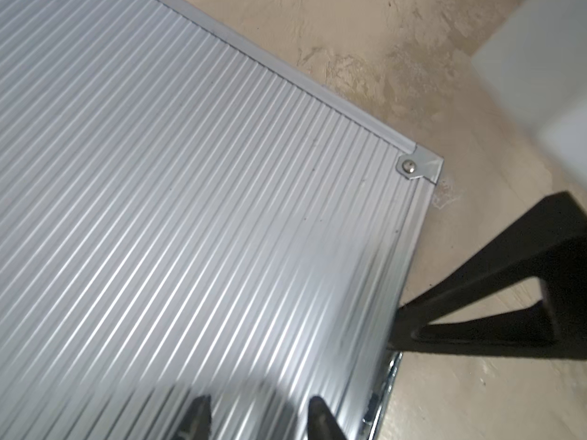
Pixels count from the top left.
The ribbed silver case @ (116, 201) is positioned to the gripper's left.
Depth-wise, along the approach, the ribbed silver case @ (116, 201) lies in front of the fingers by 4.7 centimeters.
